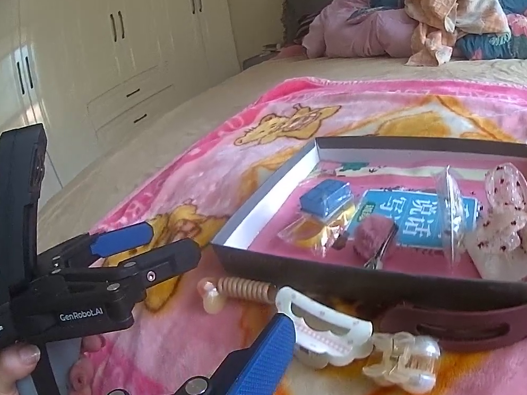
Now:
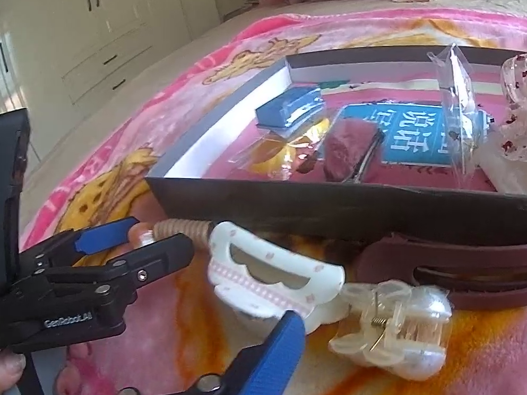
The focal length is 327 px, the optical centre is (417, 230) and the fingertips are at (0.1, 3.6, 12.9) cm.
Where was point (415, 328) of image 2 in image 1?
[417, 361]
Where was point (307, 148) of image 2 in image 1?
[339, 229]
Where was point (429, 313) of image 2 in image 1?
[426, 353]
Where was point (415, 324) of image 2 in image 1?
[417, 359]
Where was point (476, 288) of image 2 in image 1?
[457, 337]
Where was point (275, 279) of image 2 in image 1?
[325, 328]
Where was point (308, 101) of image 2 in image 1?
[341, 194]
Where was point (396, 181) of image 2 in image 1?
[406, 266]
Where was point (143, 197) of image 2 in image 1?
[198, 253]
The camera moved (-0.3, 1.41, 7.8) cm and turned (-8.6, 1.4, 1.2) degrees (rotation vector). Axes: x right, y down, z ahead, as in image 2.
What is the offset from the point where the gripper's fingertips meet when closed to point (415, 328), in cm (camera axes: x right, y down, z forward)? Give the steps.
Match in image 1: (417, 361)
Lens distortion: too large to triangulate
Depth by eye ≈ 11.6 cm
Right of the camera = (x - centre x) · depth / focal length = (415 - 417) · 11.6 / 327 = -0.1 cm
Down from the camera = (y - centre y) · depth / focal length = (328 - 230) · 11.6 / 327 = 3.5 cm
From the fingertips = (right, down, depth) - fingertips = (-0.1, 3.5, 11.6) - (0.1, 3.6, 12.9) = (-0.2, -0.1, -1.3) cm
Would the fingertips close on that exact spot? yes
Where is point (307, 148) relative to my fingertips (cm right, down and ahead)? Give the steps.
Match in image 1: (339, 229)
Lens distortion: too large to triangulate
Depth by eye ≈ 21.6 cm
Right of the camera ≈ -7.7 cm
Down from the camera ≈ -5.8 cm
From the fingertips = (right, down, depth) - fingertips = (-7.7, -5.8, 21.6) - (0.1, 3.6, 12.9) = (-7.8, -9.4, 8.7) cm
Would the fingertips close on that exact spot? no
